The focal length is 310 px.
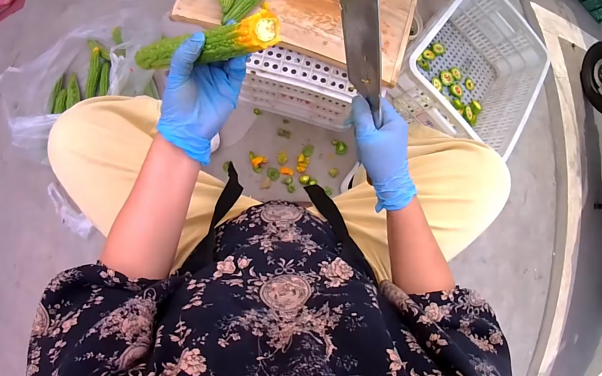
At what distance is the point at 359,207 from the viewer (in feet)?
1.666

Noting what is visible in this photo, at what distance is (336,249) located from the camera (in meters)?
0.382

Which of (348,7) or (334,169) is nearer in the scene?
(348,7)

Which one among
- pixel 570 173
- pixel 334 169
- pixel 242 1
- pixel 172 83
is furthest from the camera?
pixel 570 173

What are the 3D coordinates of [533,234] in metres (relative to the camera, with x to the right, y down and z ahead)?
(0.996, 0.164, 1.005)

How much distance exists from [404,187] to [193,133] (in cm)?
24.1

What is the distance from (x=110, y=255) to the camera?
11.80 inches

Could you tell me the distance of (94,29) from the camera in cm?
92.0

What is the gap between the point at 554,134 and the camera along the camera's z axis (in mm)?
1014

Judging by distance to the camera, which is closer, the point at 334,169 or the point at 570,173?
the point at 334,169

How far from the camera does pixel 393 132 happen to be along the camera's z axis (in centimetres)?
33.7

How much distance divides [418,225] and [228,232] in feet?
0.784

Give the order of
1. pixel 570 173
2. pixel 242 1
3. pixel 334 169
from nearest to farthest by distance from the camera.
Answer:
pixel 242 1, pixel 334 169, pixel 570 173

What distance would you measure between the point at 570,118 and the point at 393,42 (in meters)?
1.175

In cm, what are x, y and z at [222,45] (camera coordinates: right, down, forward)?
(-6.6, -12.6, 24.0)

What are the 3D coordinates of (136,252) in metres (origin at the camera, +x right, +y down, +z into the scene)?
(-0.181, 0.068, 0.295)

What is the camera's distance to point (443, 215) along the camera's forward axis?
16.58 inches

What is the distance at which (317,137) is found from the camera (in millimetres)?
927

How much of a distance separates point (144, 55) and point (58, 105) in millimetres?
1028

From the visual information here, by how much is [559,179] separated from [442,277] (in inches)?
47.78

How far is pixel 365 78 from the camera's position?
12.57 inches

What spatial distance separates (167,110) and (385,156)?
0.239 m
